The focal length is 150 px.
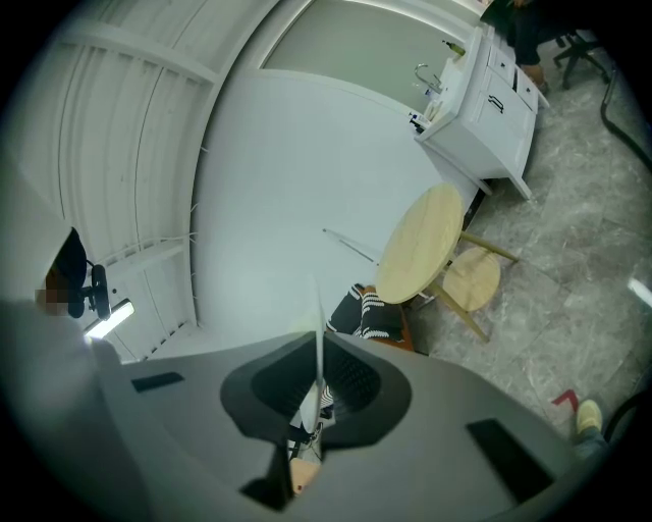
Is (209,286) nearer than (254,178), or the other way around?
(254,178)

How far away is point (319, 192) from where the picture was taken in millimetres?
1225

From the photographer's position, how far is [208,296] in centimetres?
207.2

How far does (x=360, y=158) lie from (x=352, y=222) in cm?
52.2

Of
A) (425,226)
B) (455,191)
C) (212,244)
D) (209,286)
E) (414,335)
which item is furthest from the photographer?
(209,286)

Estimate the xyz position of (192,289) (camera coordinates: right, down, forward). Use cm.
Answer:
(-221.3, 51.0, 205.5)

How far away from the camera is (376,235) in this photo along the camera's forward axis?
1269mm

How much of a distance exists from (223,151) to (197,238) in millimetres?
1165

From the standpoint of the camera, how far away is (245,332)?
2199mm

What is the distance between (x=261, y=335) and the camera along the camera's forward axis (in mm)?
2122

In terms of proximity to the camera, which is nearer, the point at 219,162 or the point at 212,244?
the point at 219,162

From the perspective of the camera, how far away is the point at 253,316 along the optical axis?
1978 millimetres

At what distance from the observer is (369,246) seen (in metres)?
1.317

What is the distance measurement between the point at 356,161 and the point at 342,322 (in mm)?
1523

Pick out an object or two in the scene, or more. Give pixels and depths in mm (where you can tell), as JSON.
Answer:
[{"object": "plate", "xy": [318, 317]}, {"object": "table", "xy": [433, 246], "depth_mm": 452}]

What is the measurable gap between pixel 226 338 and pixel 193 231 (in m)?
2.070

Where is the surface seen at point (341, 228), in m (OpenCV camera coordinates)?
(0.139, -0.254, 1.307)

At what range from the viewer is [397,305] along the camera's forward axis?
3.784 ft
